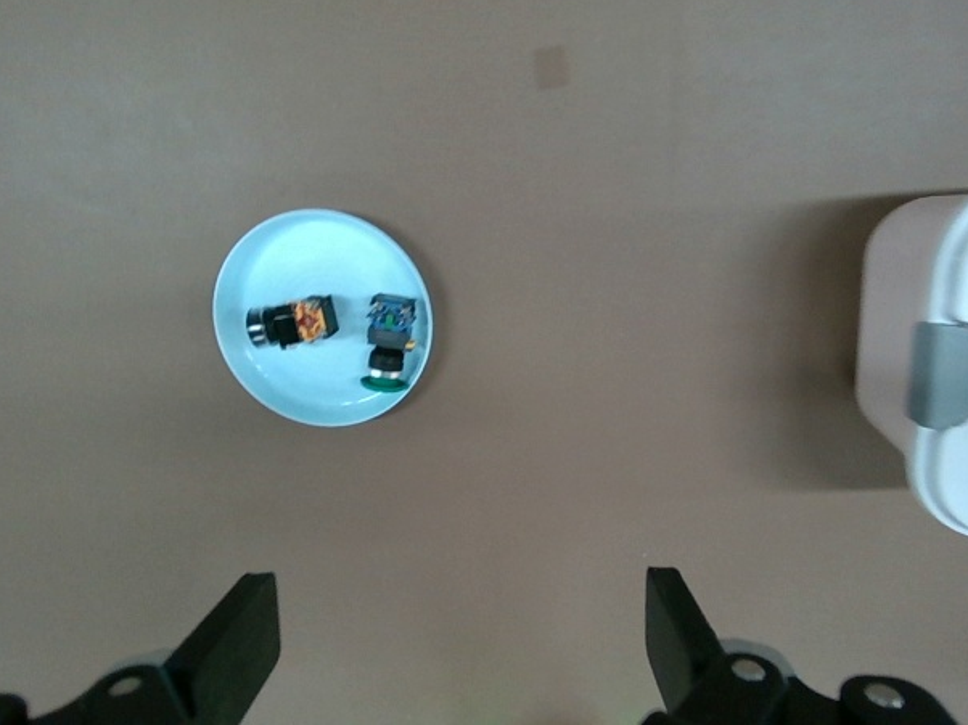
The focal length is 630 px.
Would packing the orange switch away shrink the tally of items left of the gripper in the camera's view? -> Yes.
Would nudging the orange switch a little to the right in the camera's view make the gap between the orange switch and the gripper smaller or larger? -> Smaller.
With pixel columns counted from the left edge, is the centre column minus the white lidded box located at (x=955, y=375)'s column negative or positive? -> Negative.
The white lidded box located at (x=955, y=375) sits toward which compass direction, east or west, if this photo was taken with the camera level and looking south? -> West.
